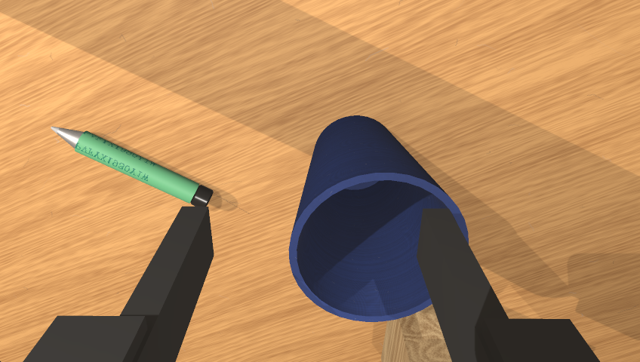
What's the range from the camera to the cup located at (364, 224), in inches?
around 9.1 inches
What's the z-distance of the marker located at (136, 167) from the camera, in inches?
around 9.6 inches
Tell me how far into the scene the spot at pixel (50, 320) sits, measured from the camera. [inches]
around 12.0 inches
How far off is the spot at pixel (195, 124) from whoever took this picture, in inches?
around 9.7 inches
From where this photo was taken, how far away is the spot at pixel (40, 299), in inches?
around 11.7 inches
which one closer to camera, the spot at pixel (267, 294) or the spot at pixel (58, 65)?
the spot at pixel (58, 65)
